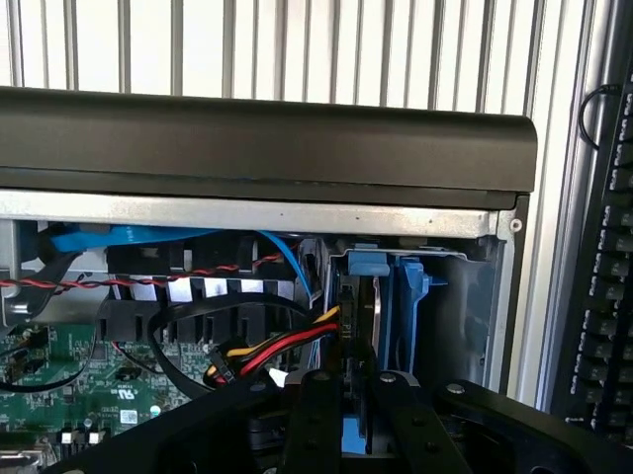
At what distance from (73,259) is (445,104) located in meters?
0.282

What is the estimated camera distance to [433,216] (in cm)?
14.6

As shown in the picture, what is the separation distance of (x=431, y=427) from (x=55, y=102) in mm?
158

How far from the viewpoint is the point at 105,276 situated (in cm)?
23.1

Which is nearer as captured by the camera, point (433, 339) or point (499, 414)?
point (499, 414)

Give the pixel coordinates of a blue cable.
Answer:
[129,237]

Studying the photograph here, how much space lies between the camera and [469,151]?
143 mm

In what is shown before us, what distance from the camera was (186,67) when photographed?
11.83 inches

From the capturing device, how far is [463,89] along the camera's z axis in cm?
31.1

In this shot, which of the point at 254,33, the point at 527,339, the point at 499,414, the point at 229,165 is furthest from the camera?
the point at 527,339

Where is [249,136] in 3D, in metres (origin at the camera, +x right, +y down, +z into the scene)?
(-0.024, -0.038, 0.139)

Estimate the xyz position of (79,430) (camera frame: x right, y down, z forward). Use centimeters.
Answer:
(-18.4, 14.7, 29.9)

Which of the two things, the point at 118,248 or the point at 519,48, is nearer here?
the point at 118,248

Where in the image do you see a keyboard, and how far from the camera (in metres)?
[605, 296], 0.300 metres

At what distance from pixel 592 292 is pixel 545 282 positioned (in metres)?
0.035

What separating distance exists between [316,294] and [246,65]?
20.1 centimetres

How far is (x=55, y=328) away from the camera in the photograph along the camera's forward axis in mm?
300

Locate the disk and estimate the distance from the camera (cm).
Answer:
(363,321), 17.1 cm

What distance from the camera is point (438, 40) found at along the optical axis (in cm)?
30.6

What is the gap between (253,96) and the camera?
0.305 metres
